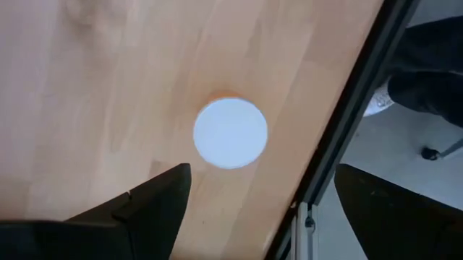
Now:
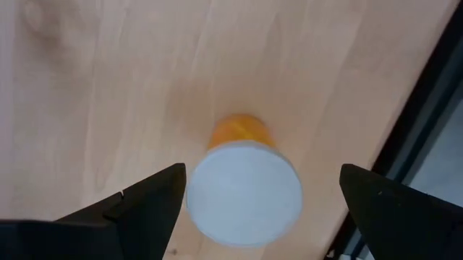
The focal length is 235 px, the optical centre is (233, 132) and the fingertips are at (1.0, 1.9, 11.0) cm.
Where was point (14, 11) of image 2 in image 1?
[57, 5]
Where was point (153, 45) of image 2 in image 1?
[166, 37]
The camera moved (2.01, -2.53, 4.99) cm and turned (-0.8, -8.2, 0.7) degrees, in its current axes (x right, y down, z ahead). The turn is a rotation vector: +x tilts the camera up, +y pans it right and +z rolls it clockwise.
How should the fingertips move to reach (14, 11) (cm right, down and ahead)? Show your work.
Same point in image 1: (57, 5)
Lens distortion: small
With the camera's turn undone = (57, 5) rotated by (0.8, 8.2, -0.7) degrees = (102, 14)
Shift in x = 102 - 14 = 88 px
Pixels from centre = 102 - 233 = -131 px
Depth = (focal length · move right - pixels from centre · move ahead) / shift = (235 · 2.01 - (-131) · 4.99) / 88 = (472.35 - (-653.69)) / 88 = 1126.04 / 88 = 12.8 cm
Right of the camera ≈ -12.1 cm
Down from the camera ≈ -6.6 cm
Offset = (right, down, depth) - fingertips = (-12.1, -6.6, 12.8) - (1.0, 1.9, 11.0) = (-13.1, -8.5, 1.8) cm
Would the fingertips close on that exact spot? no
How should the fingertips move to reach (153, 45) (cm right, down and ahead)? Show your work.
Same point in image 1: (166, 37)
Lens distortion: small
With the camera's turn undone = (166, 37) rotated by (0.8, 8.2, -0.7) degrees = (200, 37)
Shift in x = 200 - 153 = 47 px
Pixels from centre = 200 - 233 = -33 px
Depth = (focal length · move right - pixels from centre · move ahead) / shift = (235 · 2.01 - (-33) · 4.99) / 47 = (472.35 - (-164.67)) / 47 = 637.02 / 47 = 13.6 cm
Right of the camera = (x - centre x) · depth / focal length = (153 - 233) · 13.6 / 235 = -4.6 cm
Down from the camera = (y - centre y) · depth / focal length = (45 - 132) · 13.6 / 235 = -5.0 cm
Offset = (right, down, depth) - fingertips = (-4.6, -5.0, 13.6) - (1.0, 1.9, 11.0) = (-5.6, -6.9, 2.6) cm
Would the fingertips close on that exact spot? no
